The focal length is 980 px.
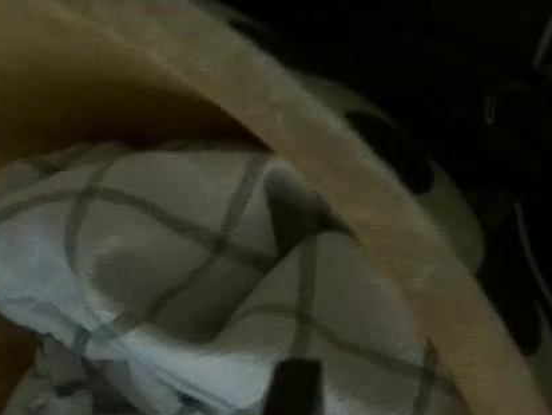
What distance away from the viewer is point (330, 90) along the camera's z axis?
7.31 inches

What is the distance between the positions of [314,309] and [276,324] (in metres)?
0.013

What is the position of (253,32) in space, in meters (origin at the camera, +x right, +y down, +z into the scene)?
(-0.004, -0.031, 0.184)

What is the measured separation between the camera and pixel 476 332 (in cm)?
16.4

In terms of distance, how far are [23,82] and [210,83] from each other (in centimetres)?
10.8

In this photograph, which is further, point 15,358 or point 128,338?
point 15,358

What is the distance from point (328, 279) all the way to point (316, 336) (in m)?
0.019

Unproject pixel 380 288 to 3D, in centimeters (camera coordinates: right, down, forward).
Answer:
(2.8, 2.1, 25.6)

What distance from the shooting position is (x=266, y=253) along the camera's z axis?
0.262m

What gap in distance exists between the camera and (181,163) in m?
0.253

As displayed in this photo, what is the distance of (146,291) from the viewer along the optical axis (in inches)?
9.29

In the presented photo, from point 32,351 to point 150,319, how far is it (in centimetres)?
16.0

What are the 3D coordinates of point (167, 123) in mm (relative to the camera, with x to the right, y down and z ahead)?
(-29, -23, 281)

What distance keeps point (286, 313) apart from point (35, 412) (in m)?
0.113

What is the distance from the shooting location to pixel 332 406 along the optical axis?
0.239 metres

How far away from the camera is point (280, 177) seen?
257 mm

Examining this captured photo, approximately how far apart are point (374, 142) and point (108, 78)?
0.107 metres

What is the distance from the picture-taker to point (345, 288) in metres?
0.253

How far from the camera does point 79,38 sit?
22.5 cm
